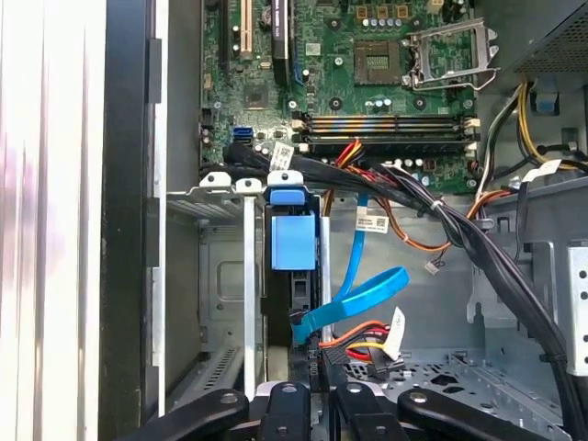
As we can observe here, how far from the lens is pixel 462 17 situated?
32.7cm

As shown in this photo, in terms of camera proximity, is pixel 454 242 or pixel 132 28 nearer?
pixel 132 28

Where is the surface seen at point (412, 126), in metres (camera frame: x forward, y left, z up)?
(0.311, -0.103, 0.084)

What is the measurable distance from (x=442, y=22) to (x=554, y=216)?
208 millimetres

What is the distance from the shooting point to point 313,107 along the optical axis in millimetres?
325

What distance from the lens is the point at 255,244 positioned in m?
0.18

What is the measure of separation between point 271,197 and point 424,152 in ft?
0.64

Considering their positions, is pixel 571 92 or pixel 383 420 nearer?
pixel 383 420

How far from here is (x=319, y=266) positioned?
188 millimetres

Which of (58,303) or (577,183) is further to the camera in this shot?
(58,303)

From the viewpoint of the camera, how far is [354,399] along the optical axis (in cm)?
10.6

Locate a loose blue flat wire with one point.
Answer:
(367, 297)

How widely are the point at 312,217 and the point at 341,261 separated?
6.26 inches

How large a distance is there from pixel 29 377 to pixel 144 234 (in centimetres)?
27.6

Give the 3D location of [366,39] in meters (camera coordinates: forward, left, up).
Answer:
(0.328, -0.067, 0.167)

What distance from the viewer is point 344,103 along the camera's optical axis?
32.6 centimetres

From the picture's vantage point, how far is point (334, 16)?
331 millimetres

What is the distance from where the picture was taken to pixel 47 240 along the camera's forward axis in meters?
0.34
